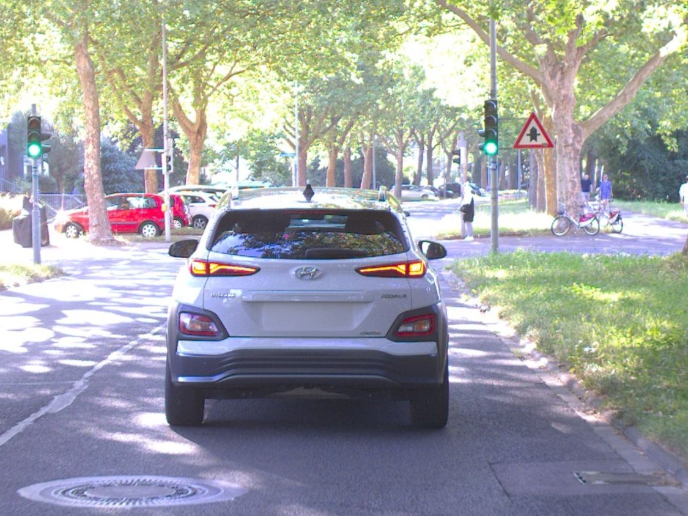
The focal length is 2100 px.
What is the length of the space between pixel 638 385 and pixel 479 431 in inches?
83.6

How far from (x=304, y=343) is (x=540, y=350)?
701 cm

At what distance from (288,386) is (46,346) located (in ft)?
27.7

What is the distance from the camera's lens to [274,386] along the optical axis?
1274 cm

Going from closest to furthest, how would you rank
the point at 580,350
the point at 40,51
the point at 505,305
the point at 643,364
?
the point at 643,364 → the point at 580,350 → the point at 505,305 → the point at 40,51

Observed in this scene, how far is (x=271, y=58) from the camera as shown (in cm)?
7927

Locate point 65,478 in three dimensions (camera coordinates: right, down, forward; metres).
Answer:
(-1.50, 1.18, 11.32)

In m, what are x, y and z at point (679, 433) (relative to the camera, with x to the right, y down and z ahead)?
(1.98, 1.03, 12.40)

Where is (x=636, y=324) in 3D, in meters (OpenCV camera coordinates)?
(2.89, 0.65, 20.73)

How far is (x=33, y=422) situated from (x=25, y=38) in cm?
4958

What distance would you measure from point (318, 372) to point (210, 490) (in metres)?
1.97

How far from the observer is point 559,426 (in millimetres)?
13933

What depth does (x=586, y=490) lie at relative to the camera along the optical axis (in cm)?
1102

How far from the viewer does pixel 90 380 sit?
17.1 metres

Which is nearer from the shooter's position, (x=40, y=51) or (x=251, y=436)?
(x=251, y=436)

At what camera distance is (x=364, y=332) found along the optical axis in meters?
12.8

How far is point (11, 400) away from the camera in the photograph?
15.5 metres

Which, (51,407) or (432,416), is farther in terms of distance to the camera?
(51,407)

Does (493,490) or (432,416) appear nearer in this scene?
(493,490)

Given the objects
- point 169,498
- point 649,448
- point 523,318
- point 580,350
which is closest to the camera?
point 169,498

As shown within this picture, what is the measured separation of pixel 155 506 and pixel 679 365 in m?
6.63

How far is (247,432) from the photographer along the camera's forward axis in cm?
1343

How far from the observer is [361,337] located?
12.8 meters
